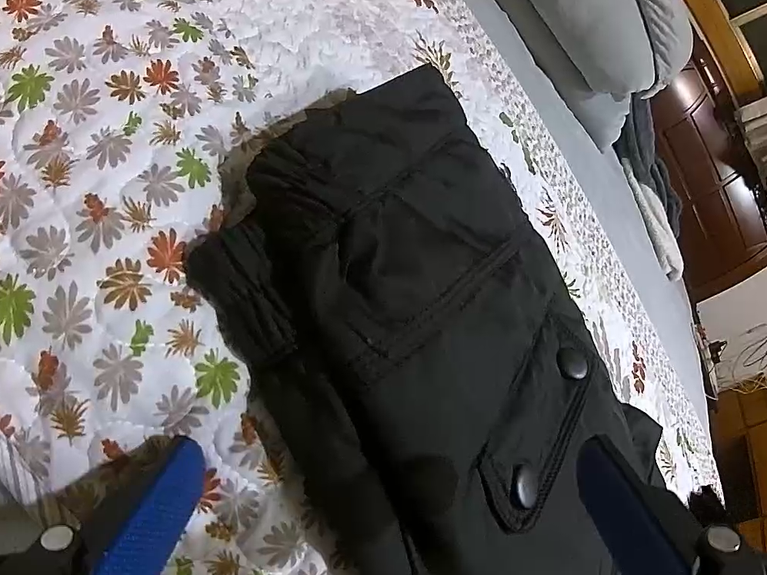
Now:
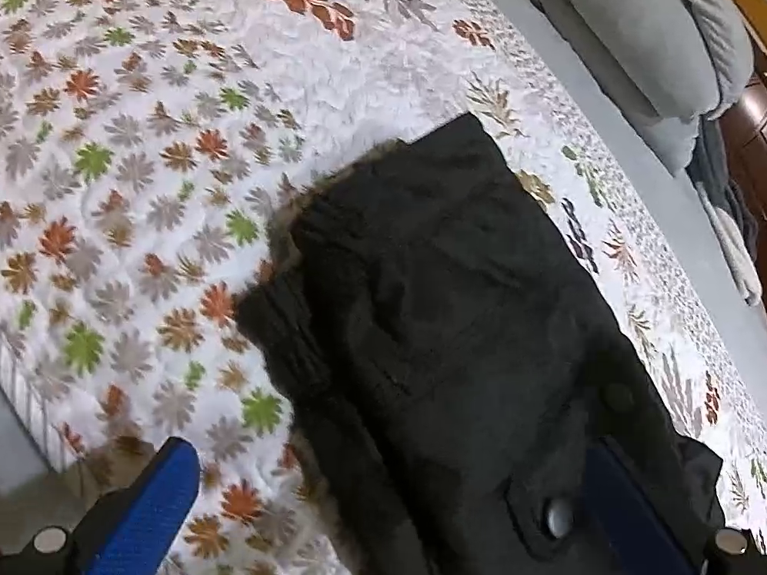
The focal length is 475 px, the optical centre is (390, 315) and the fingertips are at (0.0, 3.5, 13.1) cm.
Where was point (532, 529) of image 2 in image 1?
[503, 500]
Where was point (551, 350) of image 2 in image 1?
[516, 315]
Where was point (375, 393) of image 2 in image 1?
[348, 357]
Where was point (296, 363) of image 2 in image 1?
[258, 324]
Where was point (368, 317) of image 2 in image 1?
[338, 274]
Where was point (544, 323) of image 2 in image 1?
[509, 287]
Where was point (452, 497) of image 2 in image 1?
[431, 470]
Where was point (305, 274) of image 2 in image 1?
[264, 223]
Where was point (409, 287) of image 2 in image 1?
[382, 242]
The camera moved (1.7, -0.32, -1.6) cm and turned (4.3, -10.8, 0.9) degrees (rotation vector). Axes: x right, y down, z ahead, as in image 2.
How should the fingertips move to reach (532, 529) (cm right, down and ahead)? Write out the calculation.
Same point in image 1: (503, 500)
Lens distortion: too large to triangulate
Depth ~ 15.6 cm
Right of the camera ~ 5.2 cm
Down from the camera ~ 7.9 cm
Offset = (right, down, depth) - fingertips = (5.2, 7.9, 15.6) - (0.0, 3.5, 13.1) = (5.2, 4.4, 2.5) cm
Is that point where the fingertips would close? no
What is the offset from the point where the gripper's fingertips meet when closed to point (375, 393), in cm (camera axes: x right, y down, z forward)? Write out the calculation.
Same point in image 1: (348, 357)
Lens distortion: small
With the camera's turn undone = (348, 357) rotated by (-4.3, 10.8, -0.9) degrees = (439, 393)
Shift in x = 439 - 375 = 64 px
Pixels from centre = 439 - 390 = 49 px
Depth = (focal length * move right - pixels from centre * move ahead) / shift = (475 * 1.7 - 49 * (-1.6)) / 64 = (807.5 - (-78.4)) / 64 = 885.9 / 64 = 13.8 cm
Right of the camera = (x - centre x) * depth / focal length = (375 - 390) * 13.8 / 475 = -0.4 cm
Down from the camera = (y - centre y) * depth / focal length = (393 - 315) * 13.8 / 475 = 2.3 cm
Offset = (right, down, depth) - fingertips = (-0.4, 2.3, 13.8) - (0.0, 3.5, 13.1) = (-0.4, -1.2, 0.7) cm
Is that point where the fingertips would close? maybe
